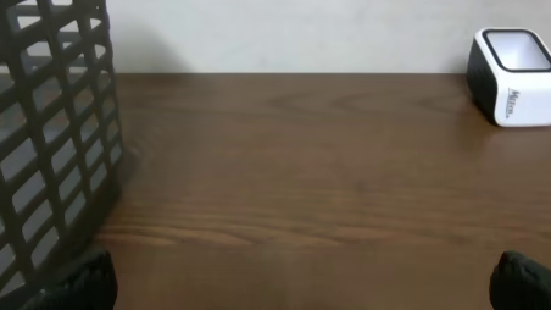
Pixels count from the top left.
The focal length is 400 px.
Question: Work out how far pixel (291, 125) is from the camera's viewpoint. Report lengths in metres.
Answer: Roughly 0.480 metres

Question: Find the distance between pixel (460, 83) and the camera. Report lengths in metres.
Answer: Roughly 0.561 metres

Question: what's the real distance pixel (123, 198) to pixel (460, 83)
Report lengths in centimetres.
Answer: Roughly 47.3 centimetres

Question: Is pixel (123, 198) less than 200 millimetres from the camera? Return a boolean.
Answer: False

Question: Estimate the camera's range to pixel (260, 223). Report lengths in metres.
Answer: Roughly 0.346 metres

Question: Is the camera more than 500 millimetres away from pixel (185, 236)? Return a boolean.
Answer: False

